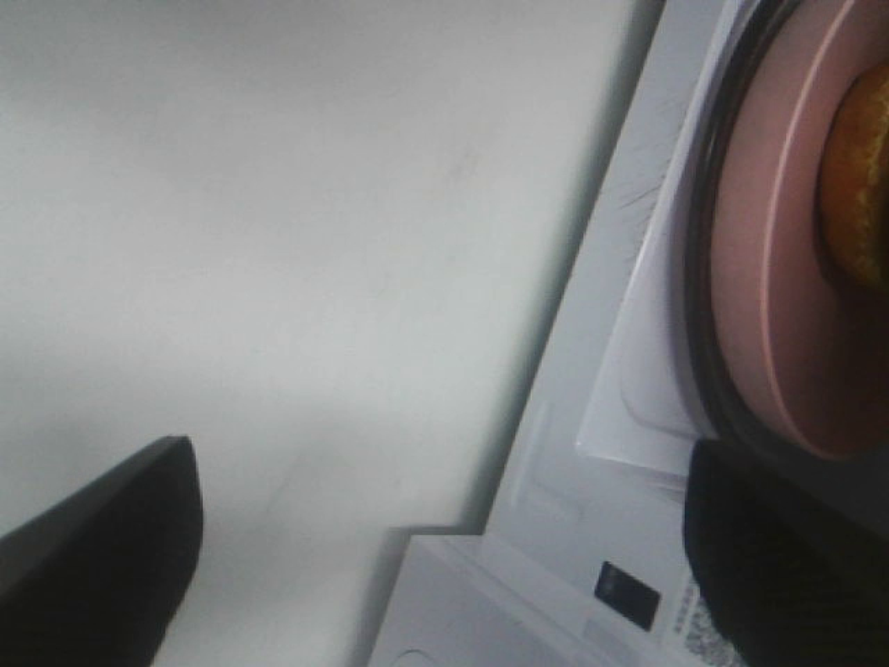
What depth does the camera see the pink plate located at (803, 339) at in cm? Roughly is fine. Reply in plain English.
From the lens, the pink plate located at (803, 339) is about 31 cm away.
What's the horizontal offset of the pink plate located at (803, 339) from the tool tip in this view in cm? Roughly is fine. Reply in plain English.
The lateral shift required before the jaws line up with the pink plate located at (803, 339) is 16 cm right.
